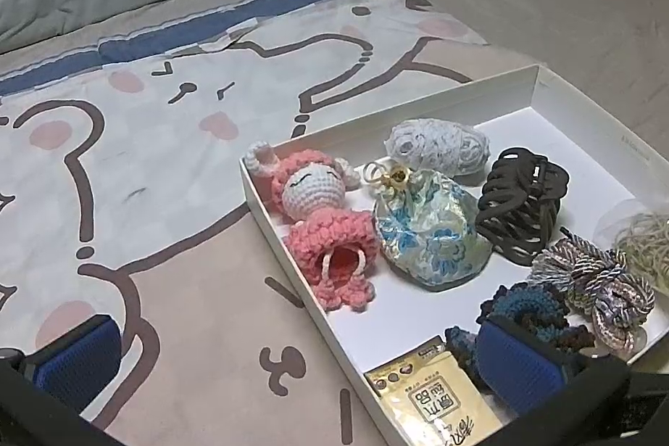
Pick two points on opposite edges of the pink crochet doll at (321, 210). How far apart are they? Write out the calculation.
True size ≈ 12.0 cm
Opposite edges: (293, 153), (367, 302)
Size in the image = √((367 − 293)² + (302 − 153)²) = 166 px
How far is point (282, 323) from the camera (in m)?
0.354
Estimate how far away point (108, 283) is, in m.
0.377
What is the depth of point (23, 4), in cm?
64.5
